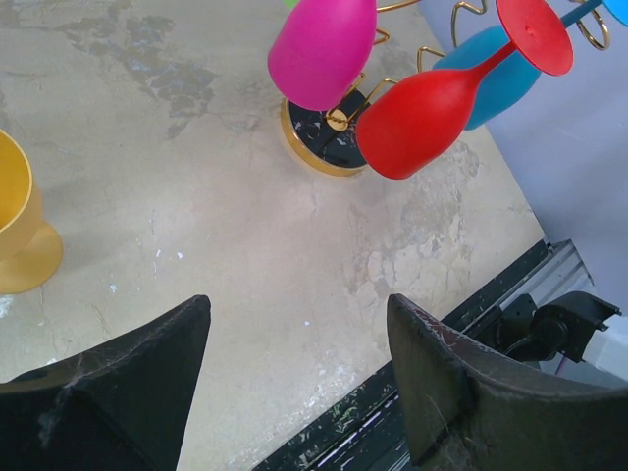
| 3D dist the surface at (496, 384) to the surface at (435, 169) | 61.2 cm |
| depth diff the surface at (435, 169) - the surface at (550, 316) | 15.0 cm |
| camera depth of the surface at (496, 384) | 6.6 cm |
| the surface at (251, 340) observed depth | 42.0 cm |
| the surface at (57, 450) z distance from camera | 6.1 cm |
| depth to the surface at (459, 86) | 30.5 cm |
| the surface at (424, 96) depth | 31.6 cm |
